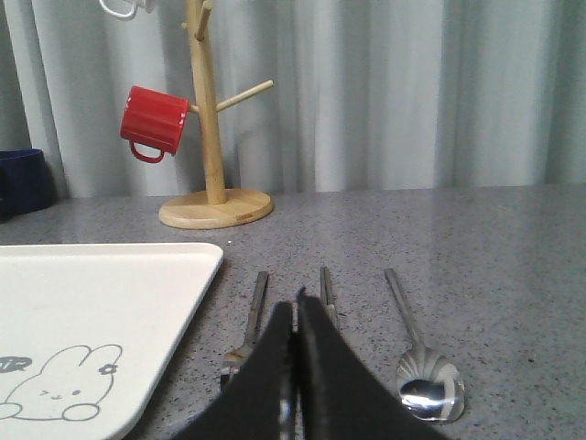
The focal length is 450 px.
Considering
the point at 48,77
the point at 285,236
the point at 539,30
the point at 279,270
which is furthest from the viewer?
the point at 48,77

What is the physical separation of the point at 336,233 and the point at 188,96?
1.032ft

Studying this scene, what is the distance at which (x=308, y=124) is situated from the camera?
2.176 ft

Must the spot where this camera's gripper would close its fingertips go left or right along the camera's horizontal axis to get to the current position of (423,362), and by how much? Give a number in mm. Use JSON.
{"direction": "right", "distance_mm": 78}

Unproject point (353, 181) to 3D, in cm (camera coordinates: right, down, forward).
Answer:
(9.7, -4.3, 68.2)

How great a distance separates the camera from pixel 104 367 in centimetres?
29.2

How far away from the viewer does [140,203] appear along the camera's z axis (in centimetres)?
66.7

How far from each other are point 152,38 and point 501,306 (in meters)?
0.541

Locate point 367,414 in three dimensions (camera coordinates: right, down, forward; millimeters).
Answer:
(11, 30, 66)

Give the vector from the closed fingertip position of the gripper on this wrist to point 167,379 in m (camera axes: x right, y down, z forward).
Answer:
(-0.079, 0.073, 0.164)

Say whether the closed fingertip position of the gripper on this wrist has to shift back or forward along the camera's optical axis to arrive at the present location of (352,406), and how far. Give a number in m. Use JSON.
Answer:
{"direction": "back", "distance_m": 0.048}

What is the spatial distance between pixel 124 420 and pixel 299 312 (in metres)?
0.171

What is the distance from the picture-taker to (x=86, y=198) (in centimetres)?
70.2

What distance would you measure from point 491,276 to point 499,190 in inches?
11.87

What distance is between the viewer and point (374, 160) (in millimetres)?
676

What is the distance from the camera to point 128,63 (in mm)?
647

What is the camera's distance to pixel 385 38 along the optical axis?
24.33 inches

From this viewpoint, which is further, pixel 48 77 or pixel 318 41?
pixel 48 77

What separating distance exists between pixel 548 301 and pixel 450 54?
15.11 inches

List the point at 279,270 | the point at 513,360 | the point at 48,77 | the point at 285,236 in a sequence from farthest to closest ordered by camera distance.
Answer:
the point at 48,77 > the point at 285,236 > the point at 279,270 > the point at 513,360

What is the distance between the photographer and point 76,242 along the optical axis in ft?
1.698

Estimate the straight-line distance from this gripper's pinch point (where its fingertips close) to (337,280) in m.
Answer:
0.286

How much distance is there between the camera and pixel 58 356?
0.306 metres

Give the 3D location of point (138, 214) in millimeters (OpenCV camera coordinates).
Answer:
(-205, 6, 613)

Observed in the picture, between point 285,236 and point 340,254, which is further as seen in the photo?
point 285,236

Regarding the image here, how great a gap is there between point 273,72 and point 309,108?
72 mm

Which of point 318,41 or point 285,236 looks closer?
point 285,236
